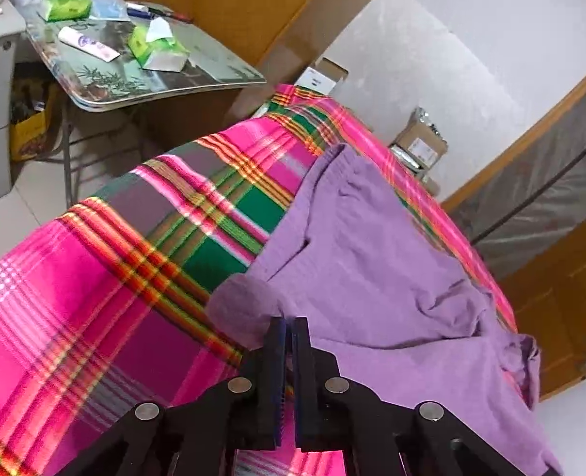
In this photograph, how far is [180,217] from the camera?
0.625ft

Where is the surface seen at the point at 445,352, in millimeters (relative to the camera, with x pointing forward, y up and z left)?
(232, -102, -138)

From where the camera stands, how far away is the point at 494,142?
1.16 m

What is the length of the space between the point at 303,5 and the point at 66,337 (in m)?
0.99

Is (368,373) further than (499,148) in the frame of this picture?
No

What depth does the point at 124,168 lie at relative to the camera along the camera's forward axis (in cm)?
100.7

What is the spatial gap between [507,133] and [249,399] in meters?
1.57

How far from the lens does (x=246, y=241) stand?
8.56 inches

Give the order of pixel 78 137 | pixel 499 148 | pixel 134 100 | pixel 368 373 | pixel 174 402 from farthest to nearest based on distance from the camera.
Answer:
pixel 499 148, pixel 78 137, pixel 134 100, pixel 368 373, pixel 174 402

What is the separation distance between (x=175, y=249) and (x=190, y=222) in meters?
0.03

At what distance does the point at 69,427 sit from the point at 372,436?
126 millimetres

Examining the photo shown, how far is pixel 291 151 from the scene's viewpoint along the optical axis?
1.102 ft

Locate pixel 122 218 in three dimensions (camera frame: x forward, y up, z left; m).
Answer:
(0.161, 0.013, 0.104)

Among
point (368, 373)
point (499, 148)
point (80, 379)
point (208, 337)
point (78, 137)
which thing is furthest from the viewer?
point (499, 148)

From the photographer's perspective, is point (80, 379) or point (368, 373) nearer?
point (80, 379)

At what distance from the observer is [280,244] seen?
223mm

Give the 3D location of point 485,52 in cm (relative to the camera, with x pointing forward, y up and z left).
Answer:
(96.1, 86.2, -87.9)

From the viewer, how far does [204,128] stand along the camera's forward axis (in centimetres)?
108.0

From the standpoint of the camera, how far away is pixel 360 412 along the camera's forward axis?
0.06 metres

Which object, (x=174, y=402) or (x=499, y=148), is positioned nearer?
(x=174, y=402)

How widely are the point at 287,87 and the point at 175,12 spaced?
2.079ft

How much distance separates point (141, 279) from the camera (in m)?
0.15

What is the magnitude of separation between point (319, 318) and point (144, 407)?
0.488 ft
